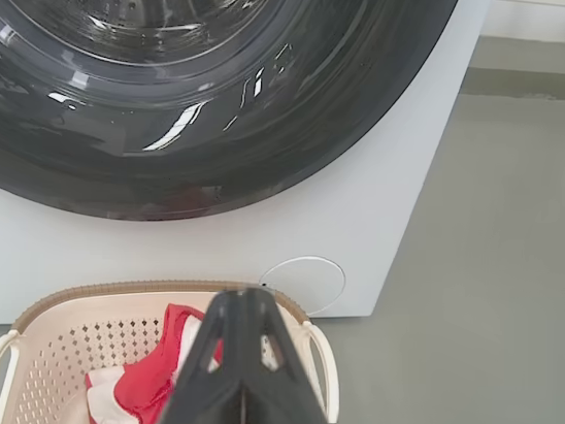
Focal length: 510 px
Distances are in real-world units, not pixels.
### Quick check: how far is point (559, 42) from point (496, 45)? A rough figure will do.
8 inches.

### Find the distance between point (140, 21) and the camera. A rough figure will do.
16 inches.

### Give me the range from the camera to point (179, 72). A rough figure will do.
17 inches.

### Tell me if point (96, 72) is nearer to the camera than 30 inches. True or false?
True.

### ok so point (496, 45) and point (550, 423), which one is further away from the camera in this shot
Point (496, 45).

